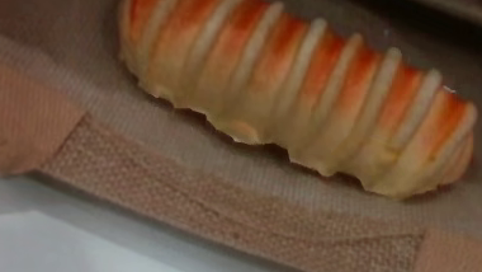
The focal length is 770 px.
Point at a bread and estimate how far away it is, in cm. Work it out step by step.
Pixel: (270, 75)
Edge pixels: (120, 15), (471, 158)
Size in pixels = sqrt((471 - 120)**2 + (158 - 15)**2) = 379 px
Real size ~ 13.9 cm
Depth = focal length * real size / size in pixels = 770 * 13.9 / 379 = 28.2 cm
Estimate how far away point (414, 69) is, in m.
0.28
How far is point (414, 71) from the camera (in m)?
0.28
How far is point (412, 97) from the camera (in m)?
0.27
